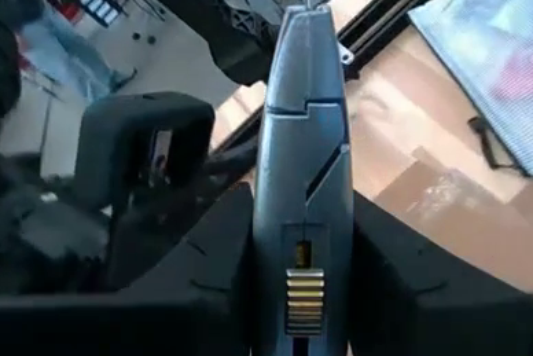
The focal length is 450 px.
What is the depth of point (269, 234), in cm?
7.7
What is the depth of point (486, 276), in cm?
6.3
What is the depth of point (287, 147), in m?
0.078
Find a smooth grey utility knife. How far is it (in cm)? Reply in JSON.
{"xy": [302, 143], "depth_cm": 7.8}
